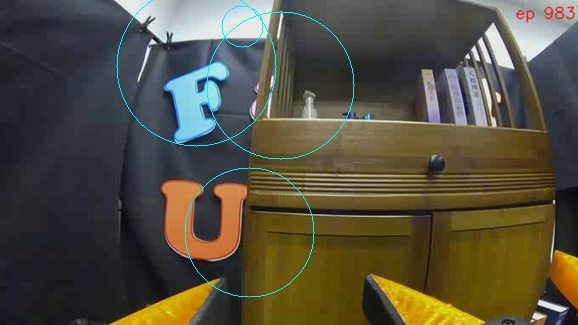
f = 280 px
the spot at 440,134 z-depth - 0.372 meters.
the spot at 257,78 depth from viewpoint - 0.951 meters.
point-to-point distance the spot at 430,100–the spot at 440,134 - 0.328 meters.
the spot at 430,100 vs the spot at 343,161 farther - The spot at 430,100.
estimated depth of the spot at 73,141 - 0.611 meters.
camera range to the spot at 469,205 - 0.340 meters.
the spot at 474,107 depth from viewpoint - 0.610 meters.
